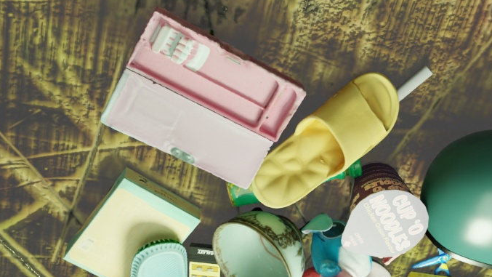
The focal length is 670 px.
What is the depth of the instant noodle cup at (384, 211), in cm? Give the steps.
Edges: (389, 165), (364, 254)
Real size ≈ 14.6 cm
Apparent size = sqrt((389 - 364)^2 + (254 - 165)^2) = 92 px
Depth = focal length * real size / apparent size = 670 * 14.6 / 92 = 106.3 cm
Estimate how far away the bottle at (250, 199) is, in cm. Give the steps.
Edges: (228, 195), (361, 172)
Real size ≈ 21.1 cm
Apparent size = sqrt((361 - 228)^2 + (195 - 172)^2) = 135 px
Depth = focal length * real size / apparent size = 670 * 21.1 / 135 = 104.7 cm
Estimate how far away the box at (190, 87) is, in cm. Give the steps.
Edges: (129, 60), (278, 140)
Real size ≈ 23.4 cm
Apparent size = sqrt((278 - 129)^2 + (140 - 60)^2) = 169 px
Depth = focal length * real size / apparent size = 670 * 23.4 / 169 = 92.8 cm
